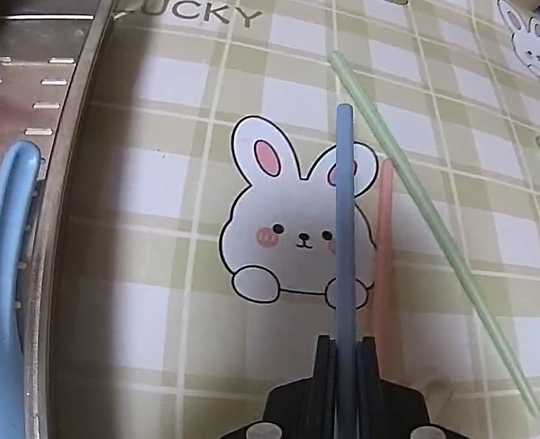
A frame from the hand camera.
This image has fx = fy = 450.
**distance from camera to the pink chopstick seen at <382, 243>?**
Its depth is about 19.9 centimeters.

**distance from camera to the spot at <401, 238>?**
20.2 centimeters, roughly.

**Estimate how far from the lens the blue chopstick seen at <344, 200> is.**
Depth: 19.1 centimeters.

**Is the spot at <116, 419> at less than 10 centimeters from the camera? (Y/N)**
N.

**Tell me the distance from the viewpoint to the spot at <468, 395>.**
Somewhere near 17.0 centimeters.

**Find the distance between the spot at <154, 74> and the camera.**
Close to 21.6 centimeters.

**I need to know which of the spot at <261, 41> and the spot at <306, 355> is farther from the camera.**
the spot at <261, 41>

